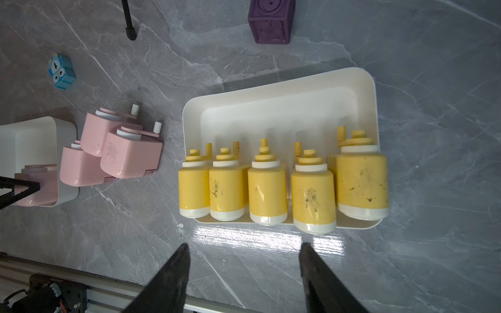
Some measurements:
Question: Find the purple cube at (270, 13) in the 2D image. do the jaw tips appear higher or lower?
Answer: Lower

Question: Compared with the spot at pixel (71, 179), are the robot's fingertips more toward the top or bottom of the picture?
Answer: Bottom

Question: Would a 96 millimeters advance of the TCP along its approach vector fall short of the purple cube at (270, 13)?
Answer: Yes

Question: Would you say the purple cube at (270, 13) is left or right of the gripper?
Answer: Right

